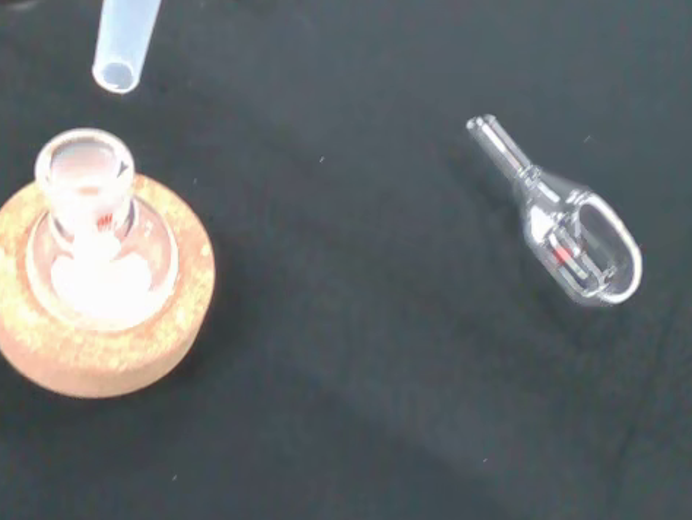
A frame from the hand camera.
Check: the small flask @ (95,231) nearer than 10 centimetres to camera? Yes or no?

No.

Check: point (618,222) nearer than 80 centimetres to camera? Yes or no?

Yes.

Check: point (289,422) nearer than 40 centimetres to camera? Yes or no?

Yes.

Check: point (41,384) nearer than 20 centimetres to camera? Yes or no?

No.

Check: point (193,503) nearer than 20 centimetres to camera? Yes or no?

No.

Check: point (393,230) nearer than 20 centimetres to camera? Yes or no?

No.

